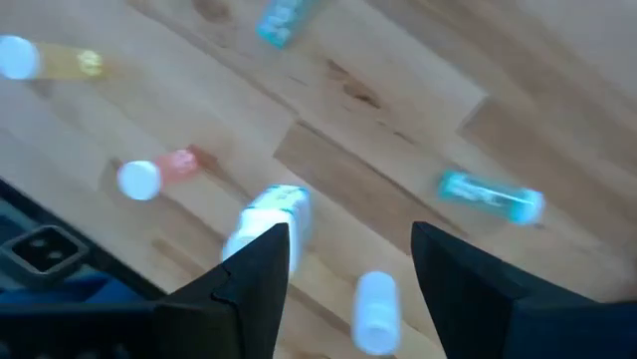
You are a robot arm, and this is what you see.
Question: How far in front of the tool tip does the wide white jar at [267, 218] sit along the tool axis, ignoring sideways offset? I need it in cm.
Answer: About 8.6 cm

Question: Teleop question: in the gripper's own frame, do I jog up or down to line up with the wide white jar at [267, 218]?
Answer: Down

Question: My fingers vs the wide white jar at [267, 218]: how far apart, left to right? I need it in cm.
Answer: 4.7 cm left

